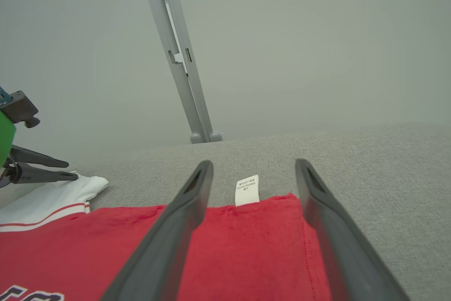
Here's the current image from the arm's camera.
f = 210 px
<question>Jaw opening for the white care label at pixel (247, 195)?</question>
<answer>1.0 inches</answer>
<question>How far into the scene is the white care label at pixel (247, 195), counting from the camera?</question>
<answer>8.5 inches</answer>
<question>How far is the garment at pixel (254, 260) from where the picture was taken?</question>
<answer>6.8 inches</answer>
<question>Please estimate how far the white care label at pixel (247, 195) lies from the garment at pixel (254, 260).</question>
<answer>2.5 inches</answer>
